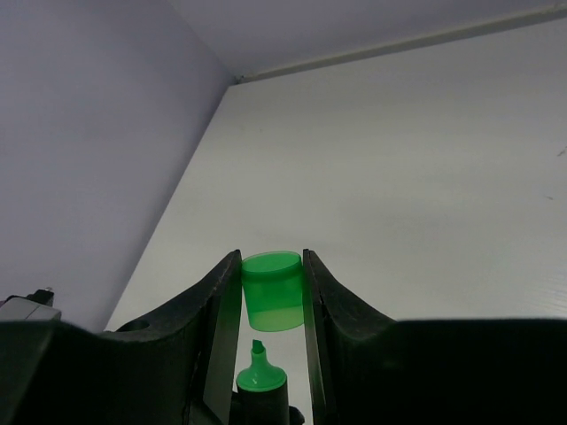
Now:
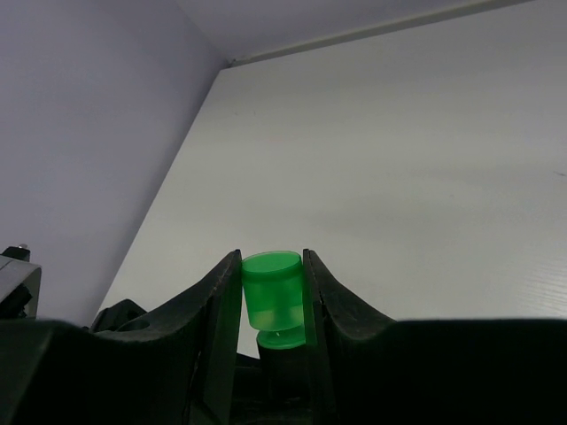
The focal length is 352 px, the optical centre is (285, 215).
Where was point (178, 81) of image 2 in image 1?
[187, 99]
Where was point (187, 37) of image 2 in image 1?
[196, 56]
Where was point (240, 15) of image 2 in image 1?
[247, 35]
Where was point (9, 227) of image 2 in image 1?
[23, 242]
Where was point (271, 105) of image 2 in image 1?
[276, 124]
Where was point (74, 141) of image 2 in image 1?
[86, 158]
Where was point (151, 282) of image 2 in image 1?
[158, 297]
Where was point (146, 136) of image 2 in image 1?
[155, 153]
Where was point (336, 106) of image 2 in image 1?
[339, 126]
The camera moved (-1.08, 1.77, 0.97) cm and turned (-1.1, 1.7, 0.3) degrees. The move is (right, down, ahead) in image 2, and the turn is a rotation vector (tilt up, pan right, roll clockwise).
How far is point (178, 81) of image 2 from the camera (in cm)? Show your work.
In image 1: (187, 99)
Lens distortion: small
Without the rotation = (187, 99) rotated by (1.1, -1.7, -0.3) degrees = (174, 91)
Disparity in y = 91 - 81 = 10 px
Pixels from centre = 91 - 215 = -124 px
Depth = (focal length * move down - pixels from centre * move ahead) / disparity = (352 * 1.77 - (-124) * 0.97) / 10 = (623.04 - (-120.28)) / 10 = 743.32 / 10 = 74.3 cm
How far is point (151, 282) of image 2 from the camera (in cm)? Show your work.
In image 1: (158, 297)
Lens distortion: small
Without the rotation = (158, 297) rotated by (1.1, -1.7, -0.3) degrees = (147, 291)
Disparity in y = 291 - 282 = 9 px, too small to triangulate
Estimated depth ~ 58.9 cm
